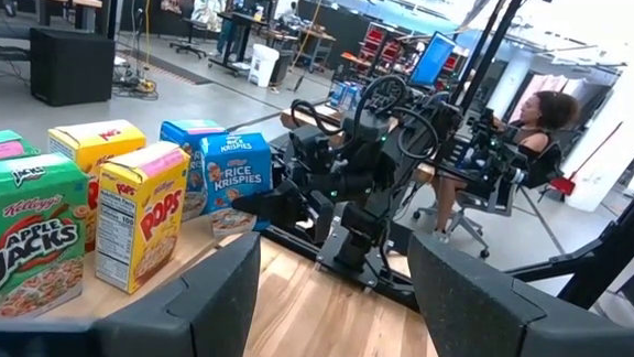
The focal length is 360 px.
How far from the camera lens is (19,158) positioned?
0.851 feet

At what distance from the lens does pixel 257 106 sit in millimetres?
4325

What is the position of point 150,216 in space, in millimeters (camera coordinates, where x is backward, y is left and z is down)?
(-313, 149, 34)

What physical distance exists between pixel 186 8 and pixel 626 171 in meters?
6.474

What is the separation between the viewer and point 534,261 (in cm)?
312.1

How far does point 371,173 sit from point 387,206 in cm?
14.0

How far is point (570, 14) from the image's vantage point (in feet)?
14.627

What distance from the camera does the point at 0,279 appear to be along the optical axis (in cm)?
23.8

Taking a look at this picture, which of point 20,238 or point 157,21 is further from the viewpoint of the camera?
point 157,21

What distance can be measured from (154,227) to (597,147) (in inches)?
223.20

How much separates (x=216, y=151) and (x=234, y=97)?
4204mm

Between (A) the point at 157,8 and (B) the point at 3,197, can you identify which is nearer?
(B) the point at 3,197

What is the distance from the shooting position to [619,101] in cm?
443.4

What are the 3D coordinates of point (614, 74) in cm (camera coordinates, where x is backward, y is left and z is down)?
(-446.4, -364.8, -127.4)

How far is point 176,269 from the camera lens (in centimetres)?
37.7

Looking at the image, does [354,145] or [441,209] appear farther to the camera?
[441,209]

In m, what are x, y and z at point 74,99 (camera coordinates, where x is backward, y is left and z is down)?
(-2.848, 1.982, -0.644)

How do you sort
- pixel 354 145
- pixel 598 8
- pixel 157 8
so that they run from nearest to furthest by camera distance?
pixel 354 145
pixel 598 8
pixel 157 8

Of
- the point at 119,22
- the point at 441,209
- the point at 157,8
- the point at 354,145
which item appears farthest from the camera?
the point at 157,8

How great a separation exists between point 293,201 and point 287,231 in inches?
12.78

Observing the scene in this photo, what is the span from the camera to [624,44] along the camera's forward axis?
4332 mm

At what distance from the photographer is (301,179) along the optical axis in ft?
1.546

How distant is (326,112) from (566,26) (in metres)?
4.237
